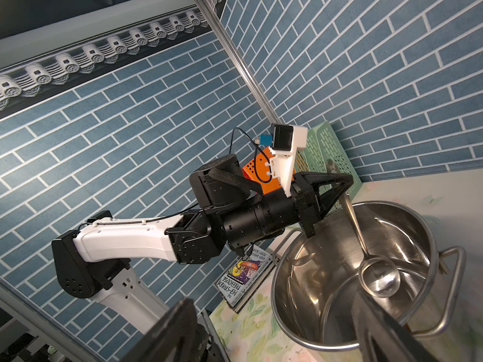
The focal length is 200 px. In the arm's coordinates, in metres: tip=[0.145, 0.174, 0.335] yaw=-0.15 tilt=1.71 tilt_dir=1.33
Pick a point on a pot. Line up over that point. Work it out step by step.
Pot: pixel (292, 301)
Where the gripper would land: below the image
Error right in the image: about -0.088 m
Error up in the image: about 0.224 m
Image right, in the arm's axes = (cos(yaw), sin(yaw)) = (cos(-0.15), sin(-0.15)) = (0.989, -0.149)
Image up, in the arm's axes = (-sin(yaw), cos(yaw)) = (0.149, 0.989)
Move = error right * image right + error up * image up = -0.088 * (0.989, -0.149) + 0.224 * (0.149, 0.989) = (-0.054, 0.235) m
New position = tip + move = (0.145, 0.174) + (-0.054, 0.235) = (0.091, 0.409) m
Distance to move = sqrt((-0.054)^2 + 0.235^2) = 0.241 m
Lined up before the move (within 0.02 m)? 0.241 >= 0.02, so no
